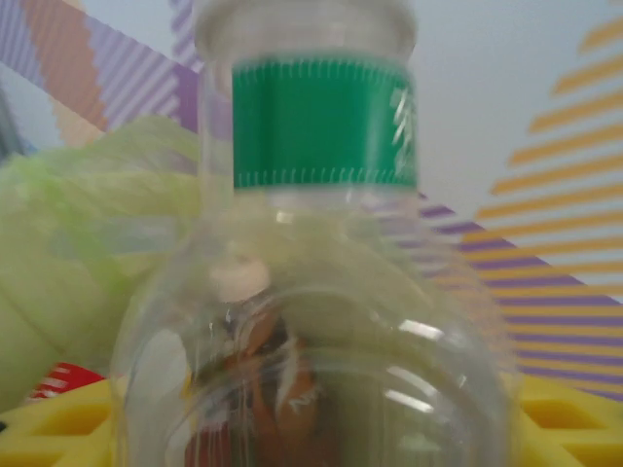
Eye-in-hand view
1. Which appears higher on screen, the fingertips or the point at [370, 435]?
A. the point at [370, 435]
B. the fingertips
B
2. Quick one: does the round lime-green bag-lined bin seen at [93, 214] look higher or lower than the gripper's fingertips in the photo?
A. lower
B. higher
B
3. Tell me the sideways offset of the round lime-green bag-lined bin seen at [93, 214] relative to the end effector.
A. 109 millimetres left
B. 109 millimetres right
A
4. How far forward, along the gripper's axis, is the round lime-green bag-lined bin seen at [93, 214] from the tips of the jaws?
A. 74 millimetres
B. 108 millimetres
B
